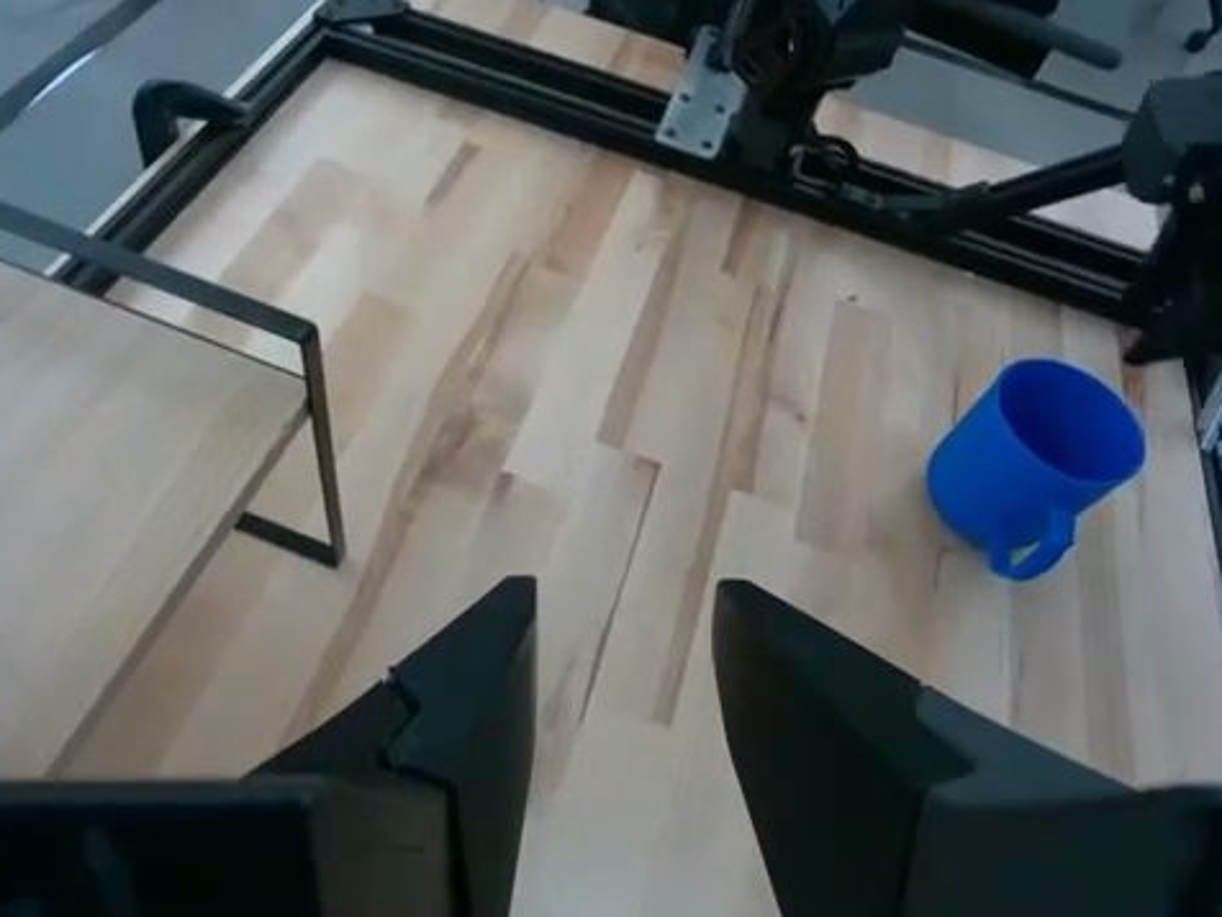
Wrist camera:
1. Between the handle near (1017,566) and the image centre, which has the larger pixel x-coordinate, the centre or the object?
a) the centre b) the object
b
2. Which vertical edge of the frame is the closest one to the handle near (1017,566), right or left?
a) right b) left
a
